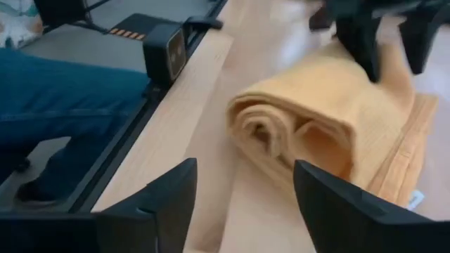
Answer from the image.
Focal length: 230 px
**In the wrist view, how should the gripper be shifted to sit in line with the white tag at pixel [415, 200]? Tell me briefly.**
Move the gripper 148 millimeters right and 68 millimeters down.

**How much further along its pointing direction must the tool tip go to reach the level of the white tag at pixel [415, 200]? Tell me briefly.**
Around 60 millimeters to go.

